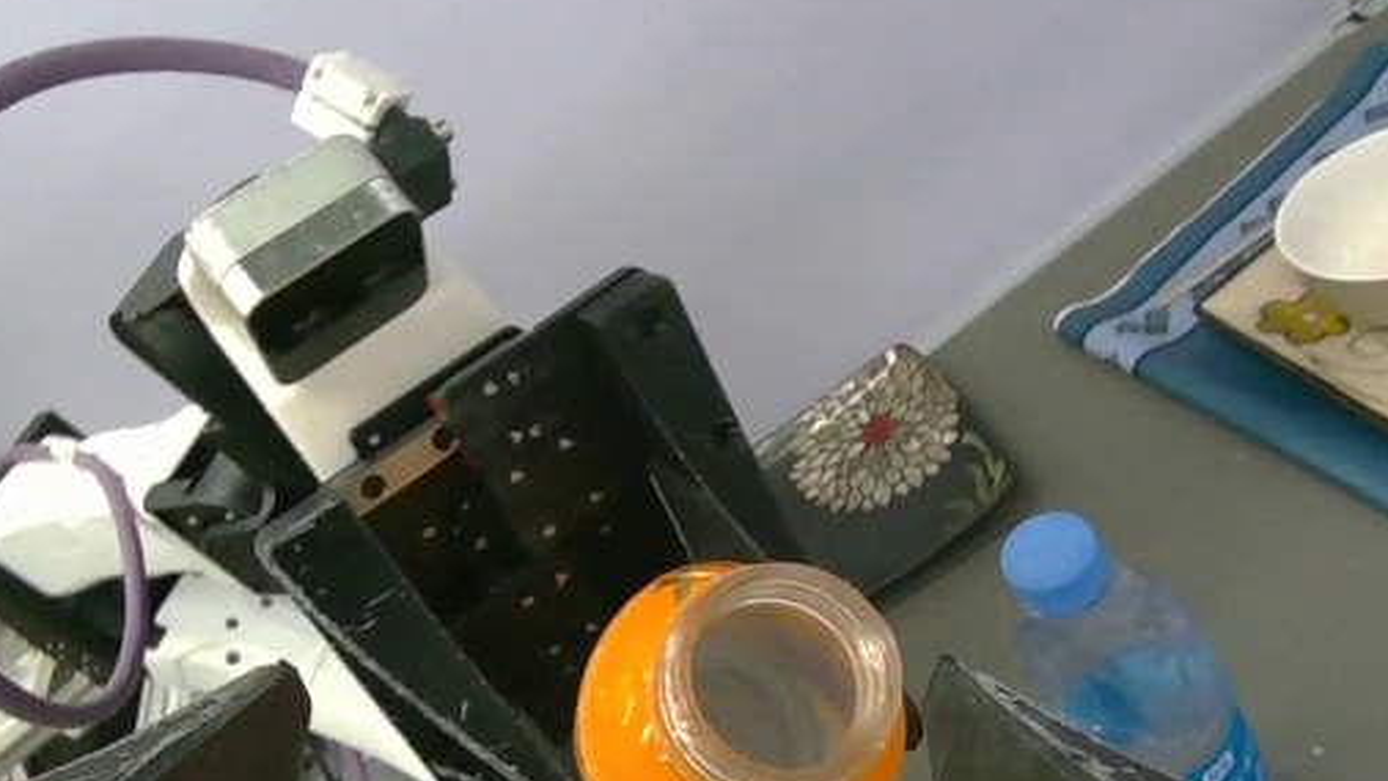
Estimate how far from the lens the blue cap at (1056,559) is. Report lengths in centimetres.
35.7 centimetres from the camera.

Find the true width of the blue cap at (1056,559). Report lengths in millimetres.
About 31 millimetres across.

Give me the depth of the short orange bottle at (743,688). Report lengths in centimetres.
Roughly 17.7 centimetres.

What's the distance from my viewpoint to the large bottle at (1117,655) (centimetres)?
About 37.7 centimetres.

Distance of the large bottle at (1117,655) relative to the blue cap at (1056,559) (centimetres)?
roughly 4.9 centimetres

